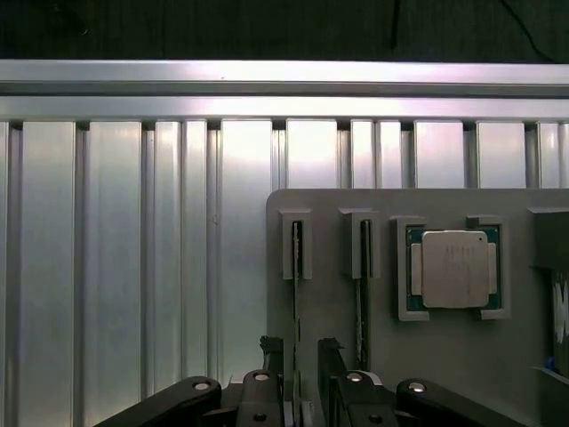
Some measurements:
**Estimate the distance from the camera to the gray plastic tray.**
about 20.6 centimeters

